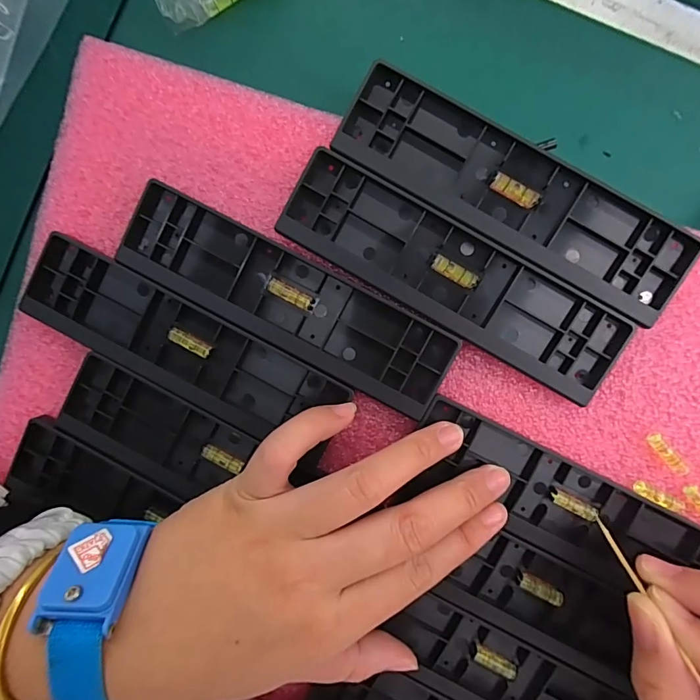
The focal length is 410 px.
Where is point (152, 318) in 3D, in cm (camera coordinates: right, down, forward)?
(-9.4, -1.5, 19.7)

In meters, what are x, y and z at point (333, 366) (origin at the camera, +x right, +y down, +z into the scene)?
(-0.008, 0.008, 0.191)

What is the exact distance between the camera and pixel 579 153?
20.2 cm

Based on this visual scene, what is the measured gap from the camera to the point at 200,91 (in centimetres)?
19.2

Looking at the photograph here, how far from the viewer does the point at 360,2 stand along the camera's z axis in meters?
0.20

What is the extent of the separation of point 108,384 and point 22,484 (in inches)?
2.70

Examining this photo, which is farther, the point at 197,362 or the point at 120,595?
the point at 197,362

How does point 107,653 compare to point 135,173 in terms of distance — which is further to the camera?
point 135,173

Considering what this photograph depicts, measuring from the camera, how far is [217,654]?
149 mm

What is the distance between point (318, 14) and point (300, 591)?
0.26 metres

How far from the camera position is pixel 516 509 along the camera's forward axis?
194mm

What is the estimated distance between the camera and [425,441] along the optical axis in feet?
0.57

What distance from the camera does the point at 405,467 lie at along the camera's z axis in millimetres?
166

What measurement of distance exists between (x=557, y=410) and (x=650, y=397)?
0.04 metres

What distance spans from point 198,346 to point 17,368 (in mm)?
95

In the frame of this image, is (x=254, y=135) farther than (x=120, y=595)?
Yes

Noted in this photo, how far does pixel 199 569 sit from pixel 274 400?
0.07m

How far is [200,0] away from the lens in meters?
0.20

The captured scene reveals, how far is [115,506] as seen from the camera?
0.667 feet

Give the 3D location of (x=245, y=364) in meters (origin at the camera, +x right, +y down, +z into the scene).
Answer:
(-0.049, 0.007, 0.193)

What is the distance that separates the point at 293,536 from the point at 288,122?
179 mm
